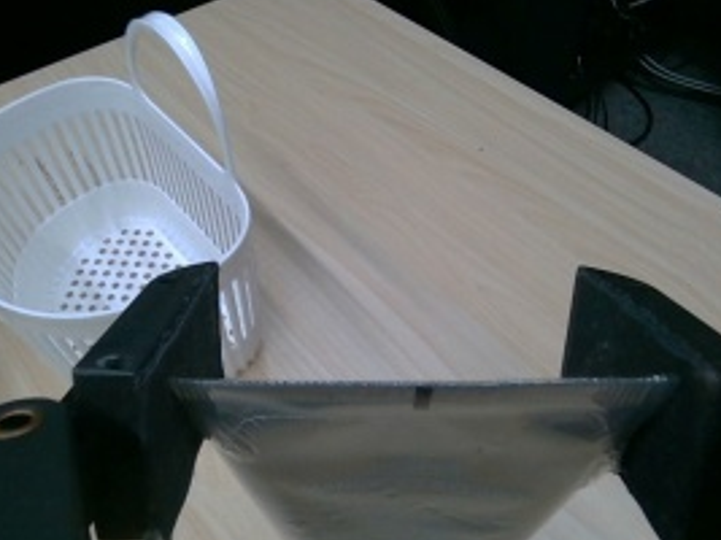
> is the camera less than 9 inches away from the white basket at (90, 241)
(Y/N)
N.
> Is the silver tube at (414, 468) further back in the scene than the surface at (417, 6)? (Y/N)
N.
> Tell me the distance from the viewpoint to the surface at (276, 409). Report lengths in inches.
I'd estimate 2.6 inches.
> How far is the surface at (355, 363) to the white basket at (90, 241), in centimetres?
Around 18.4 centimetres, point to point.
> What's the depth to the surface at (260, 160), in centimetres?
That's 41.8 centimetres.
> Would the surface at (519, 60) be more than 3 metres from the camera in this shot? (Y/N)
N.
